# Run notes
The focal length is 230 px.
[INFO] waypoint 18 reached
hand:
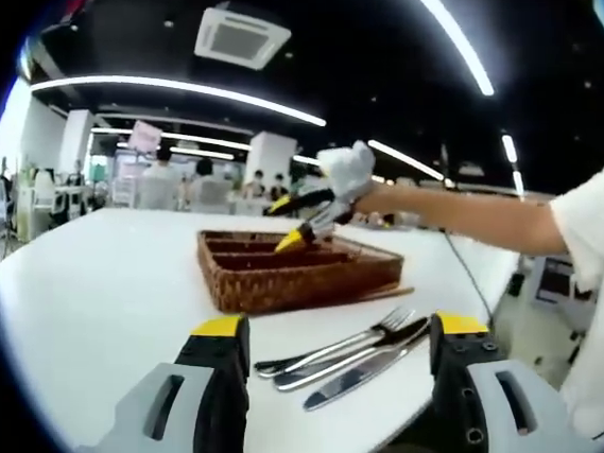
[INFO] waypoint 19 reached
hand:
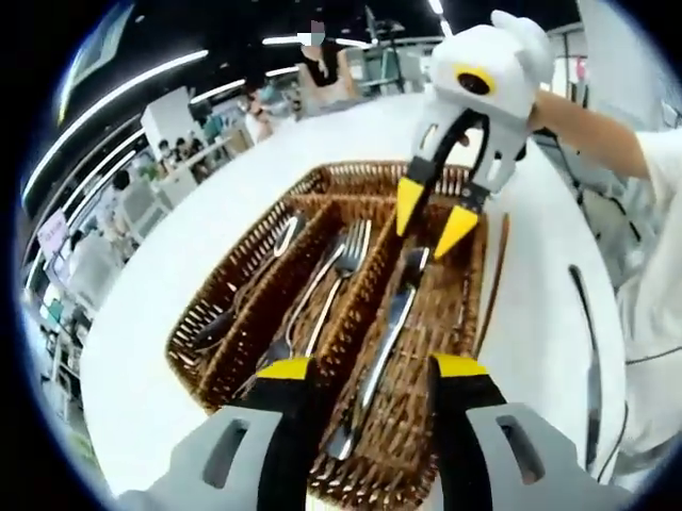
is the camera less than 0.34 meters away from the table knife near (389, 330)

Yes.

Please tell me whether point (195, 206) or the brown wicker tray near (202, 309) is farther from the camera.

Point (195, 206).

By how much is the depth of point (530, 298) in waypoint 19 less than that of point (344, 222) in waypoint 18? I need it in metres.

0.179 meters.

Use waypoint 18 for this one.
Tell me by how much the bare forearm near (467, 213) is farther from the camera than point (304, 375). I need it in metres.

Around 0.126 meters.

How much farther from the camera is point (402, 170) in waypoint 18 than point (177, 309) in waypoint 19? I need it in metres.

4.130 meters.

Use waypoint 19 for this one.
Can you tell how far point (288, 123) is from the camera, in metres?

Around 1.202 meters.

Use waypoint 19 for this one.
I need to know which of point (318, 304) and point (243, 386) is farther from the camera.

Point (318, 304).

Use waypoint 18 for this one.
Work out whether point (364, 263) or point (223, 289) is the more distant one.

Point (364, 263).

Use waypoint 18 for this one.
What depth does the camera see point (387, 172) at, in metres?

Around 4.435 meters.

